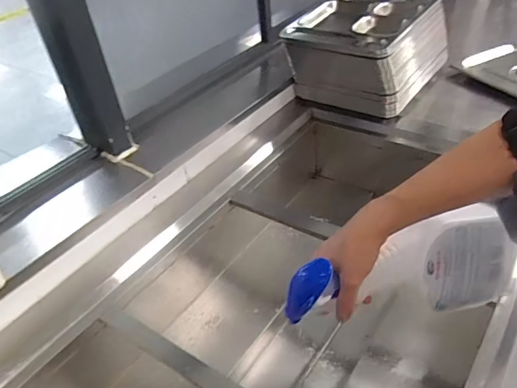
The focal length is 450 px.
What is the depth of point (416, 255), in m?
0.491
